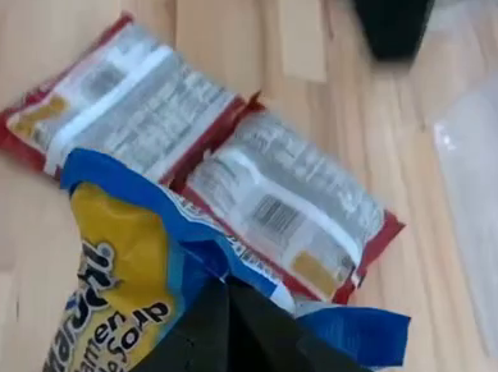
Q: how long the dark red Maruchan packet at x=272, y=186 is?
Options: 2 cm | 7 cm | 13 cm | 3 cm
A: 13 cm
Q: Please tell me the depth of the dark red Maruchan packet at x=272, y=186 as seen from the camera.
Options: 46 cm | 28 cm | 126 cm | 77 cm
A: 28 cm
